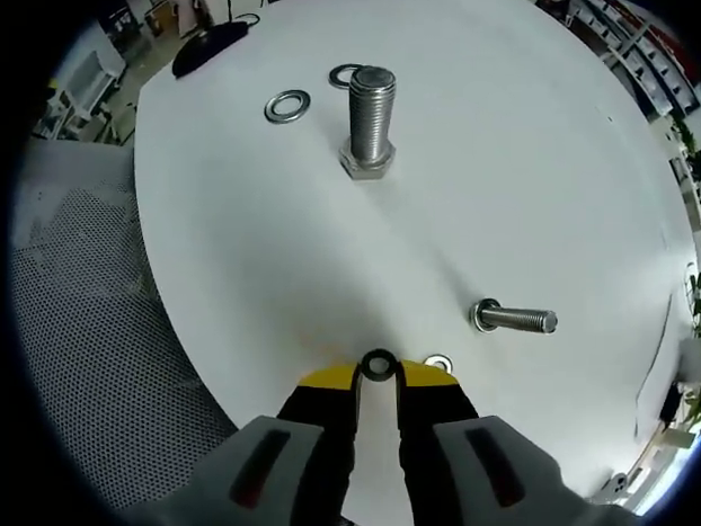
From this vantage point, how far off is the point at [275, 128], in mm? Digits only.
146
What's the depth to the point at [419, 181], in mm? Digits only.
136
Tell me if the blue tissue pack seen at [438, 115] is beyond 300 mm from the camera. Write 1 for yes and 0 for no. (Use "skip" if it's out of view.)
skip
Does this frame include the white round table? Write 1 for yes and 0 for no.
1
